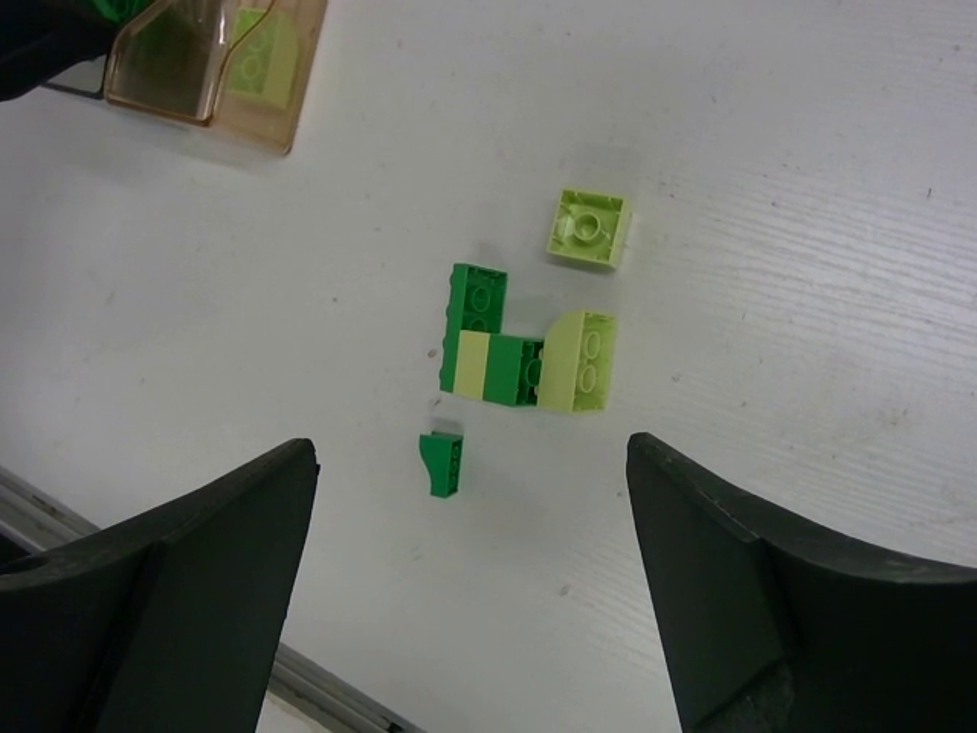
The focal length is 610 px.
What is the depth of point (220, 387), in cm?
38.7
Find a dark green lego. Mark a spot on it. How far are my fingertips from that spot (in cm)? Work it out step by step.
Where the fingertips would meet: at (470, 449), depth ≈ 14.9 cm
Dark green lego: at (438, 446), depth ≈ 31.8 cm
Ahead = object depth - fingertip depth = 31.8 - 14.9 = 16.9 cm
Right of the fingertips ≈ -2.2 cm
Down from the fingertips ≈ 2.0 cm
Distance = √(ahead² + right² + down²) = √(16.9² + (-2.2)² + 2.0²) = 17.2 cm
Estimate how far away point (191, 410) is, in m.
0.396
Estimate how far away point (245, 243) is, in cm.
37.7
